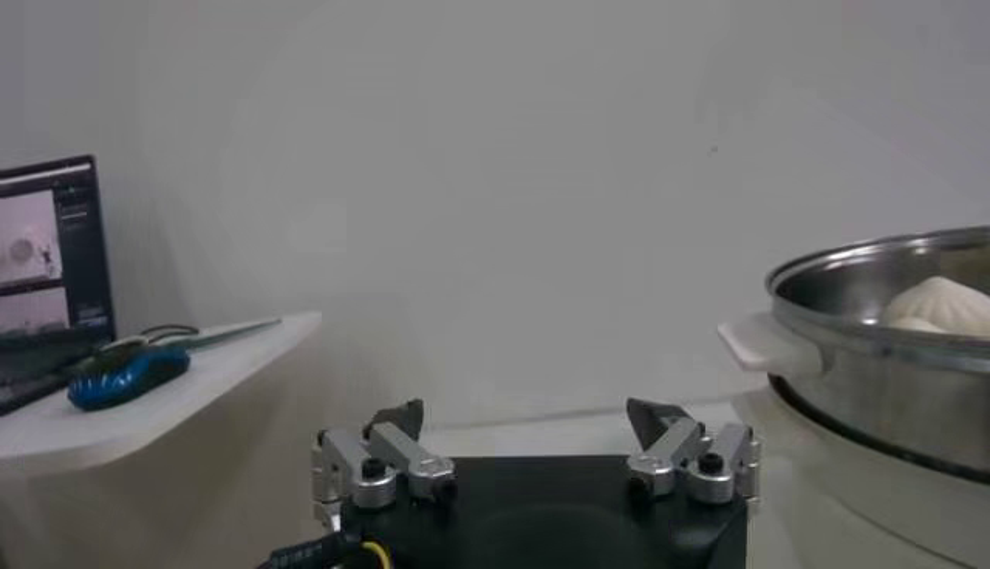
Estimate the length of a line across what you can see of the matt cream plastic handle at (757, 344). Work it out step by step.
Real size ≈ 5.4 cm
Edges: (726, 344), (812, 344)
Apparent size = 812 − 726 = 86 px
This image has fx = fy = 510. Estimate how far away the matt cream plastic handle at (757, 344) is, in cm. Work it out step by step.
Depth = focal length × real size ÷ apparent size = 510 × 5.4 ÷ 86 = 32.0 cm
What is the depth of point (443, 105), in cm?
66.4
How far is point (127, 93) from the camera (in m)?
0.73
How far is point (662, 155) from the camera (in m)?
0.63
